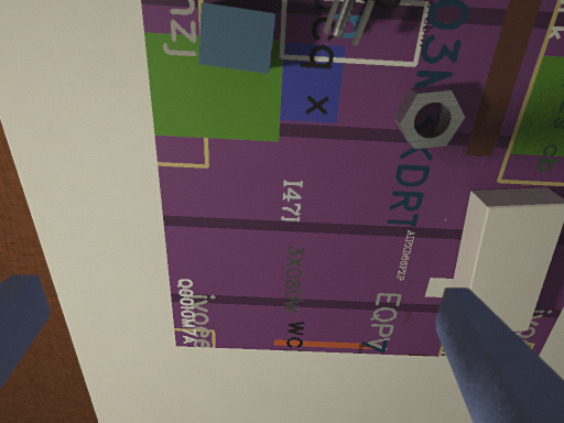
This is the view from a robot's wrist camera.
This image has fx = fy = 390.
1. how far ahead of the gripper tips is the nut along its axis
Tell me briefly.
Around 107 millimeters forward.
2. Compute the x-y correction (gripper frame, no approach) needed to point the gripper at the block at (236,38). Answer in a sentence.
Correction is 10 millimeters to the left and 54 millimeters up.
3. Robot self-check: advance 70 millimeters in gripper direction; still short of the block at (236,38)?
yes
